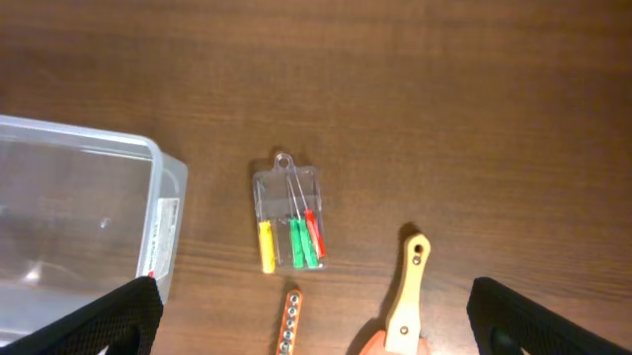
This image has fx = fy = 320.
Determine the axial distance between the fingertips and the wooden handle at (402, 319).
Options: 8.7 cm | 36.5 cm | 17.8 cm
17.8 cm

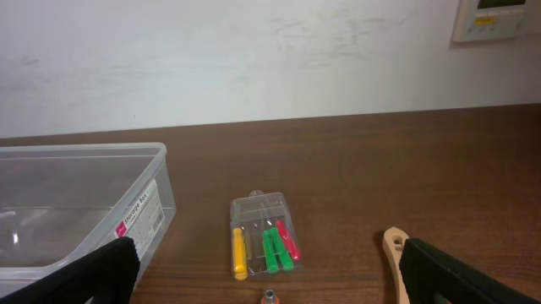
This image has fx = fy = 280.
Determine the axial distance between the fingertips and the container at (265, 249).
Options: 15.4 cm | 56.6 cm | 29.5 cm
15.4 cm

